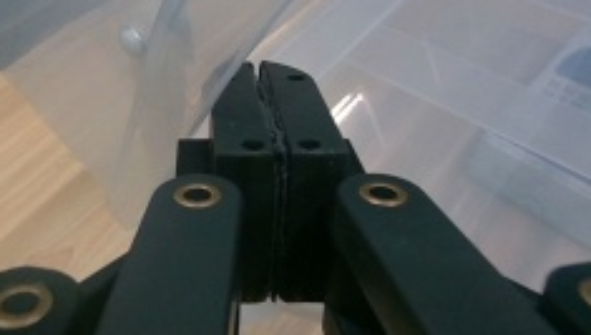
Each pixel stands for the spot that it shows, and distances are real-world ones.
What's the as-the-crow-flies distance from pixel column 401, row 255 to pixel column 365, row 147?
Answer:
Estimated: 292 millimetres.
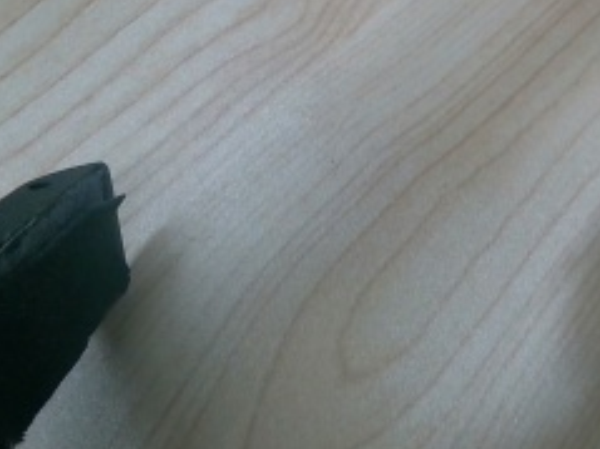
What's the as-the-crow-flies distance from pixel column 272, row 392 to pixel column 129, row 314?
Answer:
Estimated: 29 millimetres.
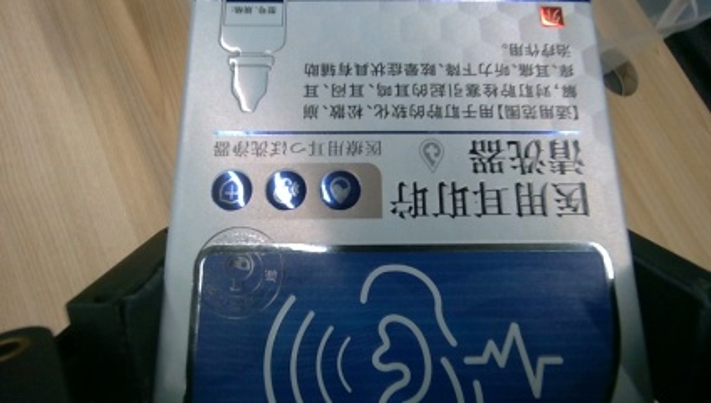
What's the as-the-crow-flies distance from pixel column 431, row 178 to pixel column 492, row 66?
Answer:
Estimated: 28 millimetres.
